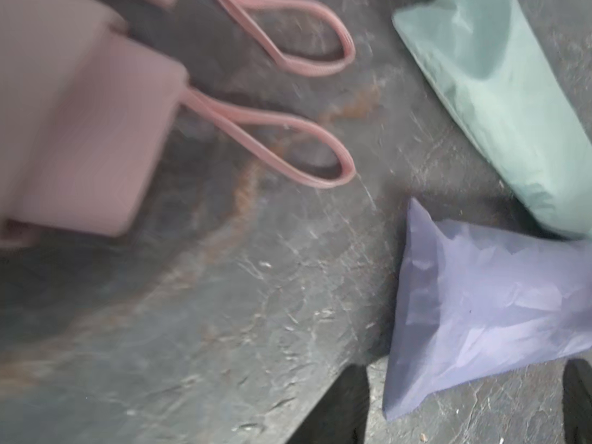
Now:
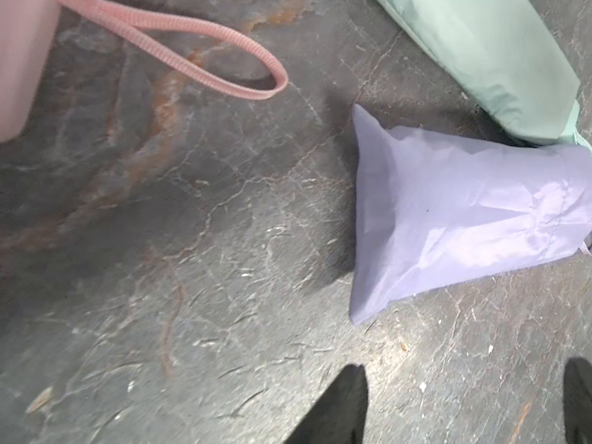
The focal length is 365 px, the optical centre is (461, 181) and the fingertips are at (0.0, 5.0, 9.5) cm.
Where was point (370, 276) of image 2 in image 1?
[409, 372]
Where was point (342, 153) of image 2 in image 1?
[389, 238]
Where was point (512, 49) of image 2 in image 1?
[554, 152]
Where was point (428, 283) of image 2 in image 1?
[459, 379]
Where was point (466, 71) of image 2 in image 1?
[510, 169]
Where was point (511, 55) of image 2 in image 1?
[553, 157]
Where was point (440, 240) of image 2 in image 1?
[477, 340]
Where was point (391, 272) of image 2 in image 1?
[430, 371]
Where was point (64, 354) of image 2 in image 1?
[116, 436]
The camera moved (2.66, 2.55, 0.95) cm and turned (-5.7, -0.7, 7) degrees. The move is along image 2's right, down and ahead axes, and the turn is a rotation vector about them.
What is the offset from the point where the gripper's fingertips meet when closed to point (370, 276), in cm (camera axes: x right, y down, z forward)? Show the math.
In image 1: (409, 372)
Lens distortion: small
Without the rotation = (409, 372) rotated by (5.7, 0.7, -7) degrees = (436, 332)
Disparity in x = 436 − 370 = 66 px
Pixels from centre = 436 − 461 = -25 px
Depth = (focal length × move right − pixels from centre × move ahead) ÷ disparity = (365 × 2.66 − (-25) × 0.95) ÷ 66 = (970.9 − (-23.75)) ÷ 66 = 994.65 ÷ 66 = 15.1 cm
Right of the camera ≈ -3.8 cm
Down from the camera ≈ 3.7 cm
Offset = (right, down, depth) − fingertips = (-3.8, 3.7, 15.1) − (0.0, 5.0, 9.5) = (-3.8, -1.3, 5.6) cm
Between the fingers? no
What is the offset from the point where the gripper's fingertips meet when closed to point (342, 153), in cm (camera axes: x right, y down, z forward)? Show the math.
In image 1: (389, 238)
Lens distortion: small
Without the rotation = (389, 238) rotated by (5.7, 0.7, -7) degrees = (400, 209)
Disparity in x = 400 − 342 = 58 px
Pixels from centre = 400 − 461 = -61 px
Depth = (focal length × move right − pixels from centre × move ahead) ÷ disparity = (365 × 2.66 − (-61) × 0.95) ÷ 58 = (970.9 − (-57.95)) ÷ 58 = 1028.85 ÷ 58 = 17.7 cm
Right of the camera = (x − centre x) × depth ÷ focal length = (342 − 461) × 17.7 ÷ 365 = -5.8 cm
Down from the camera = (y − centre y) × depth ÷ focal length = (153 − 181) × 17.7 ÷ 365 = -1.4 cm
Offset = (right, down, depth) − fingertips = (-5.8, -1.4, 17.7) − (0.0, 5.0, 9.5) = (-5.8, -6.4, 8.2) cm
Between the fingers? no
